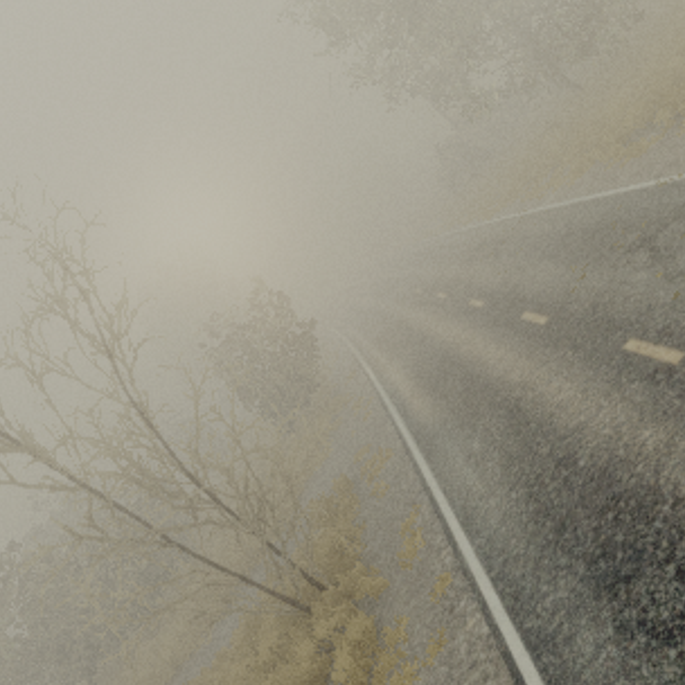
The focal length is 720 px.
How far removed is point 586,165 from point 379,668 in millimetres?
15203

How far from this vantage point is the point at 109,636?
2809cm

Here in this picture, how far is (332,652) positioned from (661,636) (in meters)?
6.80

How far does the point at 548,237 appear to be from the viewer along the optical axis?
59.1 ft

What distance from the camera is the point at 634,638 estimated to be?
21.9 feet

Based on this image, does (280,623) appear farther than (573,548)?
Yes

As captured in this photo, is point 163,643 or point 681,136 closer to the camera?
point 681,136

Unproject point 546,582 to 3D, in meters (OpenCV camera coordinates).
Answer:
(2.19, 2.52, 8.36)

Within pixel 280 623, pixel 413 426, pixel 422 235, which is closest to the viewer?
pixel 280 623

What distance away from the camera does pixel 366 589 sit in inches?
491

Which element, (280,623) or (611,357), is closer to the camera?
(611,357)

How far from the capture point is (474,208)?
33.8m

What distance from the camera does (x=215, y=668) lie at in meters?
18.1

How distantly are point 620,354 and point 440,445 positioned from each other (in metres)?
4.96

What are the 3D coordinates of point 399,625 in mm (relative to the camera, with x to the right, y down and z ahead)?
(803, 3953, 11087)

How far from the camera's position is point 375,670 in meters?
10.6

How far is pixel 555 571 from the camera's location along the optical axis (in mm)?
8336

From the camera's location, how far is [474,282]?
70.4ft

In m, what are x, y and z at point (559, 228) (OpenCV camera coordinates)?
(5.34, -2.91, 17.75)

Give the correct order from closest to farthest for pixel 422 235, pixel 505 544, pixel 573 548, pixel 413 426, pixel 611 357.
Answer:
pixel 573 548 → pixel 505 544 → pixel 611 357 → pixel 413 426 → pixel 422 235

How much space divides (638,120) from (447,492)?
11538 mm

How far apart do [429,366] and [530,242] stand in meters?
4.27
